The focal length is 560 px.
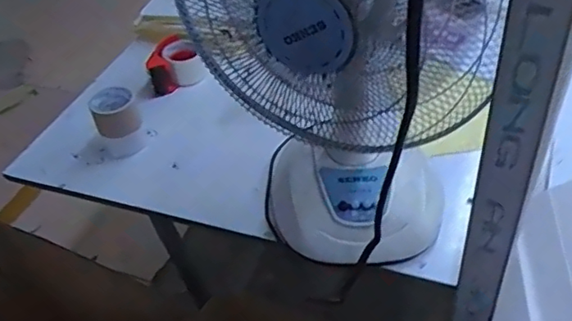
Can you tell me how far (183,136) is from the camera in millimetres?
1071

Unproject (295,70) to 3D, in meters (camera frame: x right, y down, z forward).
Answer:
(0.011, -0.103, 0.646)

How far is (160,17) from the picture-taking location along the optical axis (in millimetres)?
1248

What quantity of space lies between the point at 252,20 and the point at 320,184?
0.354 metres

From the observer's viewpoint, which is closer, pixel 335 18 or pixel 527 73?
pixel 527 73

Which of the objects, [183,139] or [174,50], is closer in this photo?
[183,139]

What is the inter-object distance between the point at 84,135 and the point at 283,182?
1.264ft

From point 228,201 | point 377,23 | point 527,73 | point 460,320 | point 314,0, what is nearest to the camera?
point 527,73

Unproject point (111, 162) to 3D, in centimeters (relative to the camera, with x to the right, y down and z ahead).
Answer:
(-32.2, 0.4, 104.2)

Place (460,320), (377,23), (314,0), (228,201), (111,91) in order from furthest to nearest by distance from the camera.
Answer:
(228,201) → (111,91) → (377,23) → (314,0) → (460,320)

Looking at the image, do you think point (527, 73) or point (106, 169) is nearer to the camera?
point (527, 73)

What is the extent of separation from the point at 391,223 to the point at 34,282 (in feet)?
2.738

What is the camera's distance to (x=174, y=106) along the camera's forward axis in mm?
1130

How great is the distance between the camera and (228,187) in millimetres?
1088

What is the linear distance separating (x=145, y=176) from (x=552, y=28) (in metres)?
0.876

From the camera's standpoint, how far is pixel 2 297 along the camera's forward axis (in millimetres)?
1224

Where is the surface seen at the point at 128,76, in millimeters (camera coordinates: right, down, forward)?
(-336, -179, 1198)

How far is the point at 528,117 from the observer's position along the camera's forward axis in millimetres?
305

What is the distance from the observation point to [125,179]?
1036mm

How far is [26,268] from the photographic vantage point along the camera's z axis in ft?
4.021

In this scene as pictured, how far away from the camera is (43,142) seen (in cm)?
101.3

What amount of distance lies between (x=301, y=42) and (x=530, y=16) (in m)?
0.370

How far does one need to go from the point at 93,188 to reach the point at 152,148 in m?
0.130
